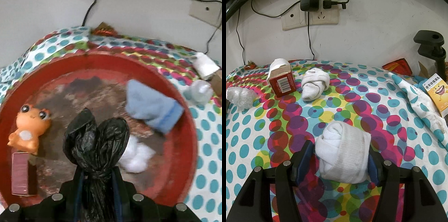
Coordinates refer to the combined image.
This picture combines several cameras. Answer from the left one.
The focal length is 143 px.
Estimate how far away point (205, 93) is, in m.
0.189
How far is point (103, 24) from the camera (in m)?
0.314
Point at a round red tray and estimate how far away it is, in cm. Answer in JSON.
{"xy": [130, 66], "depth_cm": 24.4}
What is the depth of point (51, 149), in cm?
21.3
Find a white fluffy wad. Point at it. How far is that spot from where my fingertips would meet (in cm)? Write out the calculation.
Where the fingertips would meet: at (96, 168), depth: about 13.1 cm
White fluffy wad: at (137, 157), depth: about 17.3 cm
Ahead = object depth - fingertip depth = 17.3 - 13.1 = 4.2 cm
Right of the fingertips: about 5.0 cm
Down from the fingertips: about -0.2 cm
Total distance = sqrt(ahead^2 + right^2 + down^2) = sqrt(4.2^2 + 5.0^2 + (-0.2)^2) = 6.5 cm
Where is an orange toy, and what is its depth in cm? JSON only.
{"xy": [30, 129], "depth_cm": 18.8}
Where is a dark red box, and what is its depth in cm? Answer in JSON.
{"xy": [20, 173], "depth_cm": 17.0}
